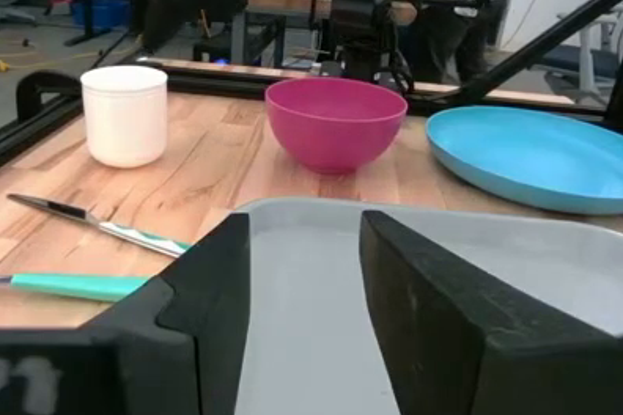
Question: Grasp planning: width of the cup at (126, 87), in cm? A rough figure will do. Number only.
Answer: 8

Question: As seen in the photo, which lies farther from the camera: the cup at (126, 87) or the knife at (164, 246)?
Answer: cup

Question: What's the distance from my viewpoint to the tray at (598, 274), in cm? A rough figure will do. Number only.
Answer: 40

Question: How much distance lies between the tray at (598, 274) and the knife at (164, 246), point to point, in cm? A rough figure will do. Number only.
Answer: 34

